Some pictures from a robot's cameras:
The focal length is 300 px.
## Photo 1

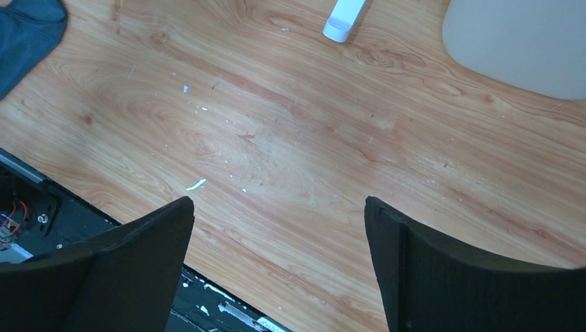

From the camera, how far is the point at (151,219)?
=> approx. 4.2 inches
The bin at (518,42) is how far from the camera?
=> approx. 12.4 inches
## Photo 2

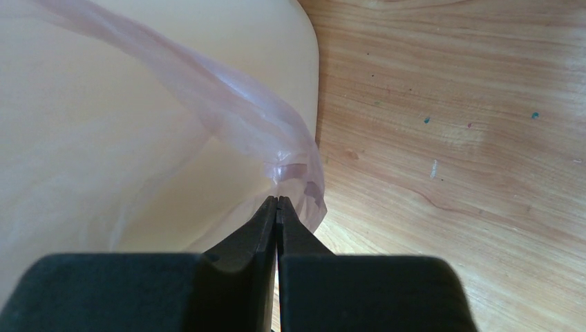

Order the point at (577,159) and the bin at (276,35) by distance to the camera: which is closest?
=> the point at (577,159)
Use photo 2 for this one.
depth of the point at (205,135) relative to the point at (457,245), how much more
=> approx. 1.4 inches
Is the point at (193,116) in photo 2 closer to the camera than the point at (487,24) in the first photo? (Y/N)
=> Y
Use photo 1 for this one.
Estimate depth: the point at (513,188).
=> approx. 13.1 inches
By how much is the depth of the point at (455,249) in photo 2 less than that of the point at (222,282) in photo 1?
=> 9.1 inches
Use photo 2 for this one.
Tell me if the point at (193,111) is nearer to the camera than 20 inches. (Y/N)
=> Y
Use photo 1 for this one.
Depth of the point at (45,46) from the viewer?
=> approx. 18.1 inches
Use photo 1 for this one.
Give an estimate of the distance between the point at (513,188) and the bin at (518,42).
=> approx. 6.3 inches
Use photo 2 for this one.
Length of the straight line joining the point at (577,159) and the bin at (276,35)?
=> approx. 6.6 inches
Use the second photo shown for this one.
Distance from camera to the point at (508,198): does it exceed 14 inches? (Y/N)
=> N
